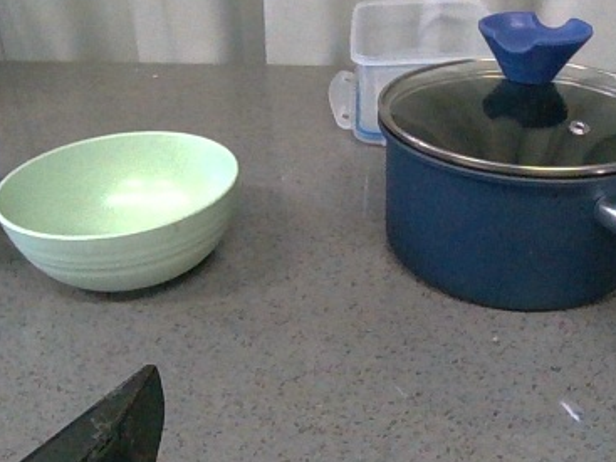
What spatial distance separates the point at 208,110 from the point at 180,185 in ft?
0.734

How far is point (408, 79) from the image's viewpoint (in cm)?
41.0

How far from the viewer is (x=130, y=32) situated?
2.567ft

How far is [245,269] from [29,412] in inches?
5.58

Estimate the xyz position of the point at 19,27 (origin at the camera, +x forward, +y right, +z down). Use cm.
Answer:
(78.5, -32.4, -23.0)

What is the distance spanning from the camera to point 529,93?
359mm

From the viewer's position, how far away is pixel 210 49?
30.35 inches

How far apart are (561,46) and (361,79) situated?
22.6 cm

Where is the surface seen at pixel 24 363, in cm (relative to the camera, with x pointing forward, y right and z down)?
(34.5, -14.1, 6.6)

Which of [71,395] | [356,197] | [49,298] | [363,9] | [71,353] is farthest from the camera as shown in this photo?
[363,9]

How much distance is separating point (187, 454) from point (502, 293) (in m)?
0.178

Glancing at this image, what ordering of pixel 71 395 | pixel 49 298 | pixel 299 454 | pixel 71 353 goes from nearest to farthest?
1. pixel 299 454
2. pixel 71 395
3. pixel 71 353
4. pixel 49 298

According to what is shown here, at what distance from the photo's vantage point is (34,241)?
345 mm

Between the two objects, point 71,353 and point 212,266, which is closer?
point 71,353

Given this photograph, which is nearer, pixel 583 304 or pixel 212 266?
pixel 583 304

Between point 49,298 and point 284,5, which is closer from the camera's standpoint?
point 49,298

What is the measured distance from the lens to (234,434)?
294 mm

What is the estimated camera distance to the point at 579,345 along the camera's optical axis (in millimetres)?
329

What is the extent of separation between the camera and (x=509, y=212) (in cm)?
32.2

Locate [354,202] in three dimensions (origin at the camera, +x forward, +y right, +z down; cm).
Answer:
(47.3, 3.4, -2.0)

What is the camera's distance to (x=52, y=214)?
415 mm

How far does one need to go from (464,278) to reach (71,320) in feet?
0.703
